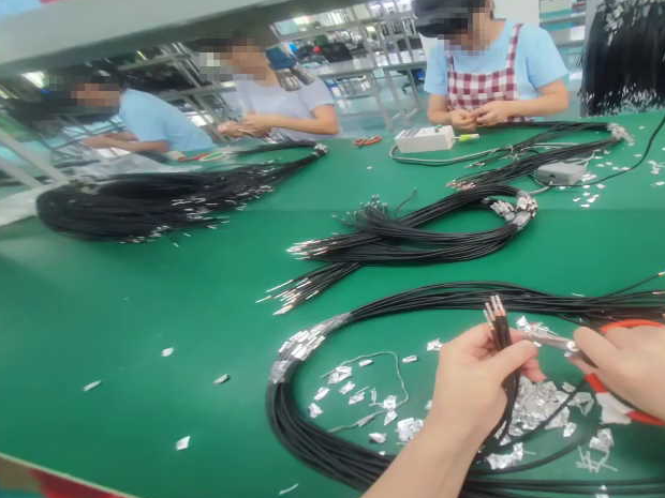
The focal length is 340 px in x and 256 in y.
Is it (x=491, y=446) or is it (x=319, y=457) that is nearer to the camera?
(x=491, y=446)

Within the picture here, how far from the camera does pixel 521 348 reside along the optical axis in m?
0.225

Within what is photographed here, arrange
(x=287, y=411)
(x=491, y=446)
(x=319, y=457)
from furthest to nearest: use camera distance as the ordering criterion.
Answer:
1. (x=287, y=411)
2. (x=319, y=457)
3. (x=491, y=446)

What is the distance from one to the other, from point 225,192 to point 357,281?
2.006 ft

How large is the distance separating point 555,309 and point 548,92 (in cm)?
101.9

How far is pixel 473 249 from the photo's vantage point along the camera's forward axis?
0.485m

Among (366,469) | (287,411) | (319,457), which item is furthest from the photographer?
(287,411)

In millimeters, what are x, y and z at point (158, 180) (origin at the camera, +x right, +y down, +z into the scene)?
(-450, -257, 1221)

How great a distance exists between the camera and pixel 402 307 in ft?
1.445

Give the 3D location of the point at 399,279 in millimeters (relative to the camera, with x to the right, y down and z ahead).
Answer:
(94, 60, 508)

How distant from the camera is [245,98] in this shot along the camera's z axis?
1561mm

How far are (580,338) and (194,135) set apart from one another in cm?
227.1

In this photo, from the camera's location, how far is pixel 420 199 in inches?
27.03

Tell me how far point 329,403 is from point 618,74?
172.0 cm

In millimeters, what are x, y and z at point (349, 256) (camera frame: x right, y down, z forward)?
(29, 16, 607)

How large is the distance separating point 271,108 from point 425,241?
4.144 ft

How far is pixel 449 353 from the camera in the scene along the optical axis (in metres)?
0.248

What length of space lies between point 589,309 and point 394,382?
9.67 inches

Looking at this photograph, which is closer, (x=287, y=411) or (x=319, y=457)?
(x=319, y=457)

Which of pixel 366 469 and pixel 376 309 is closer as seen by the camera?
pixel 366 469

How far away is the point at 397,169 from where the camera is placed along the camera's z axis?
90.6 cm

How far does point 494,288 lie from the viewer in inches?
15.96

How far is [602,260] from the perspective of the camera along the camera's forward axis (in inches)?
14.67
